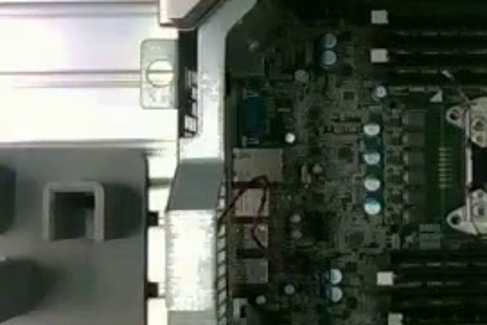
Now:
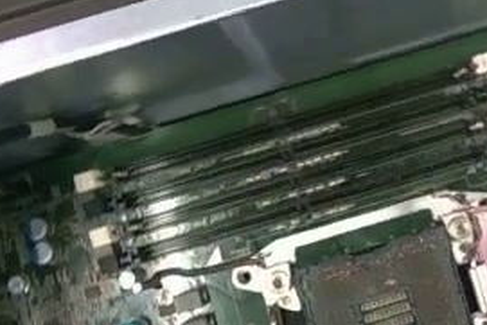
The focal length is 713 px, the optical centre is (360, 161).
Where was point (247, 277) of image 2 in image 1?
[456, 116]
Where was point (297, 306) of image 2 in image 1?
[484, 144]
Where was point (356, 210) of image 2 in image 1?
out of view
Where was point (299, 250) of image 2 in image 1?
out of view
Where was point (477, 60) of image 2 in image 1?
out of view
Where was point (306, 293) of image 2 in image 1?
out of view
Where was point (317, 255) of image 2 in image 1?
out of view
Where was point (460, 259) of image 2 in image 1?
out of view
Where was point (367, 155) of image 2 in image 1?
out of view
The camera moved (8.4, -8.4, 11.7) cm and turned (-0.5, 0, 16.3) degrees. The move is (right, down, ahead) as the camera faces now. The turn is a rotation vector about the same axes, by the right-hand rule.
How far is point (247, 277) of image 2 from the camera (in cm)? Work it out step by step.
Match in image 1: (456, 116)
Lens distortion: small
Corrected for the turn = (456, 116) rotated by (0.5, 0, -16.3) degrees = (439, 85)
Shift in x = 439 − 247 = 192 px
Pixels from centre = 439 − 360 = 79 px
Depth = (focal length × move right − pixels from centre × move ahead) ÷ shift = (713 × 8.4 − 79 × 11.7) ÷ 192 = (5989.2 − 924.3) ÷ 192 = 5064.9 ÷ 192 = 26.4 cm
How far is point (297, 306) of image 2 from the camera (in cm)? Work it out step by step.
Match in image 1: (484, 144)
Lens distortion: small
Corrected for the turn = (484, 144) rotated by (0.5, 0, -16.3) degrees = (473, 104)
Shift in y = 104 − 306 = -202 px
Pixels from centre = 104 − 161 = -57 px
Depth = (focal length × move down − pixels from centre × move ahead) ÷ shift = (713 × (-8.4) − (-57) × 11.7) ÷ (-202) = (-5989.2 − (-666.9)) ÷ (-202) = -5322.3 ÷ (-202) = 26.3 cm
